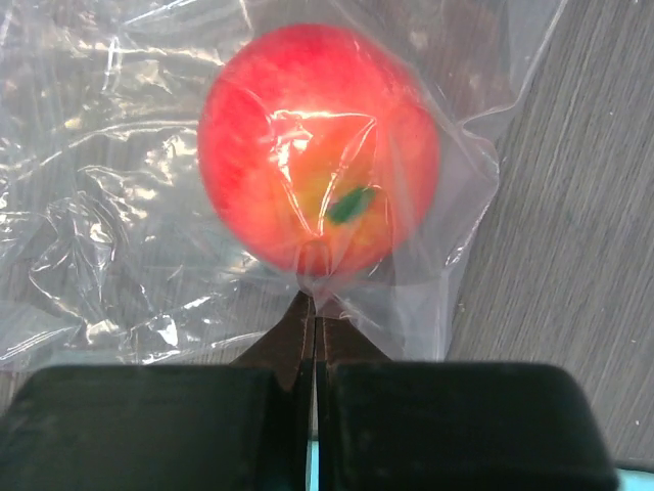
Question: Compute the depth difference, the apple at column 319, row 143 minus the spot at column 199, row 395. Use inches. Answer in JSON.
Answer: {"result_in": 3.1}

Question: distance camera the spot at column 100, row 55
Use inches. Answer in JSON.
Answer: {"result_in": 6.2}

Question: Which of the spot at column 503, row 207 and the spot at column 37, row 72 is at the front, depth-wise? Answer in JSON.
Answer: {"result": "spot at column 37, row 72"}

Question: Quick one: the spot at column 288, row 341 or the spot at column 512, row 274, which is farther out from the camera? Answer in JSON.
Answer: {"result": "spot at column 512, row 274"}

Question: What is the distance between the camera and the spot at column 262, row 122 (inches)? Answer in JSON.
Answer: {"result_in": 4.4}

